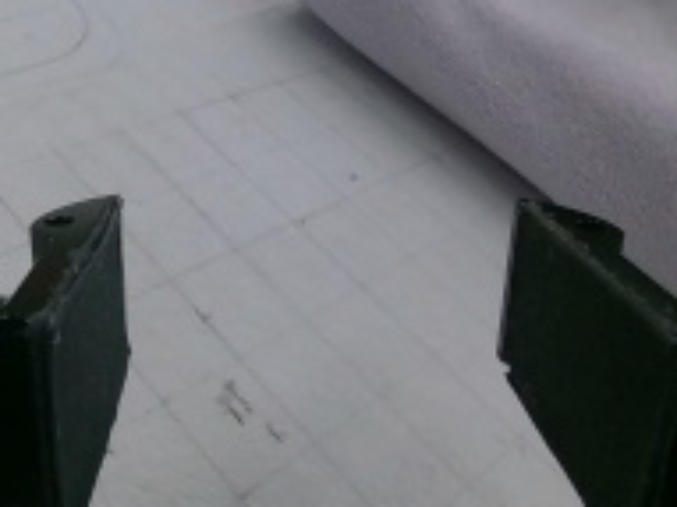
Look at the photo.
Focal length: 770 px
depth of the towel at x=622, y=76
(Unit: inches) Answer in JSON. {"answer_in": 8.2}
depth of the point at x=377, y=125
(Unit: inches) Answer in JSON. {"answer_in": 9.3}
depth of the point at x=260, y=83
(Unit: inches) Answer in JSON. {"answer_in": 9.1}
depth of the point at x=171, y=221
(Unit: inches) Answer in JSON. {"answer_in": 7.1}
